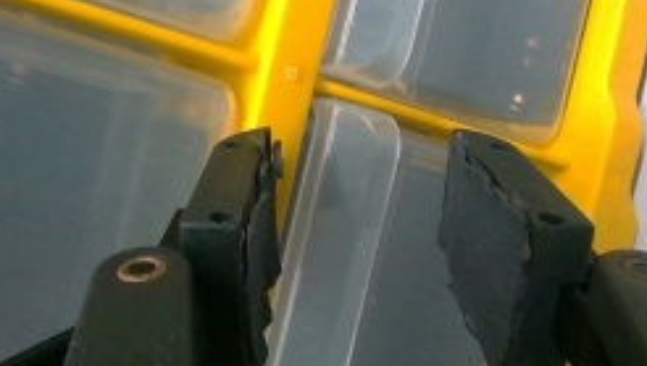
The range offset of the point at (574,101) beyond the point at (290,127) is 2.4 in.
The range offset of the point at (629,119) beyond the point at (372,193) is 2.1 in.
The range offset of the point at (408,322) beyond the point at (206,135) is 1.0 in.
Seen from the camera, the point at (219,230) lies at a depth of 2.7 in.
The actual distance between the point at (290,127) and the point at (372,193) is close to 0.7 in.
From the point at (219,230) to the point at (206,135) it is 1.2 in.
